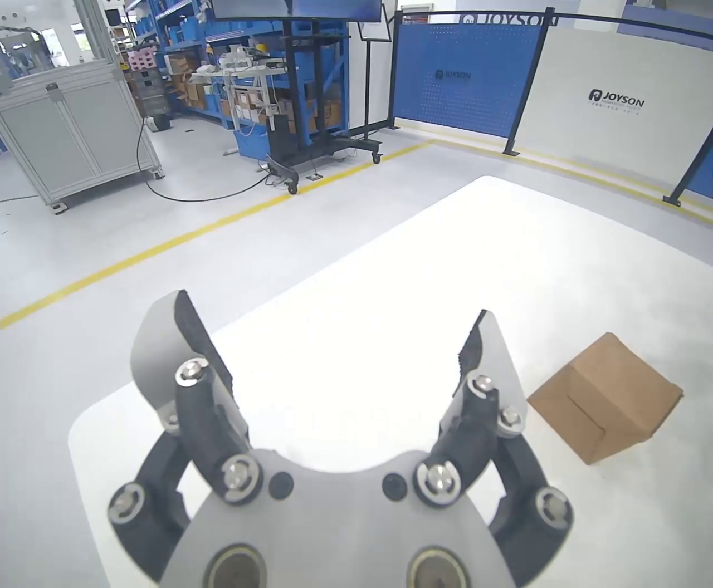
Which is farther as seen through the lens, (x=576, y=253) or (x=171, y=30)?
(x=171, y=30)

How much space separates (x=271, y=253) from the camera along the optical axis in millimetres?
1489

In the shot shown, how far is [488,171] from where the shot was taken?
91.21 inches

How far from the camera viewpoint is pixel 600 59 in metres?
1.779

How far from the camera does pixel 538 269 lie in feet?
1.498

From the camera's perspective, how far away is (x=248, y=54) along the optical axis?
6.589 ft

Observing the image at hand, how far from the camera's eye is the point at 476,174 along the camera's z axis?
7.395 ft

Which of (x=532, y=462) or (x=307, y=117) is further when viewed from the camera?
(x=307, y=117)

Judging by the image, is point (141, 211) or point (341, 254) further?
point (141, 211)

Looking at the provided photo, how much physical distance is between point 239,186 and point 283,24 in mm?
1128

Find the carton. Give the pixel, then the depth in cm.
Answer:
(607, 397), 21.8 cm

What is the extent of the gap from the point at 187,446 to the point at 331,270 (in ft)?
1.280

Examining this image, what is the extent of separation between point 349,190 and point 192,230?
1.163 m

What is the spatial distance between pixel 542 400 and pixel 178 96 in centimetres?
568.1

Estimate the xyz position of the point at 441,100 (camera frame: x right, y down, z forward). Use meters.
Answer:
(1.091, -2.134, 2.768)

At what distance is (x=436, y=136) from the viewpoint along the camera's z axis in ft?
10.129

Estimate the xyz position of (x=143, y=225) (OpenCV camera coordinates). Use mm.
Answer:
(-1333, -497, 1761)

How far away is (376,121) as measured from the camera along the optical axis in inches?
124.41
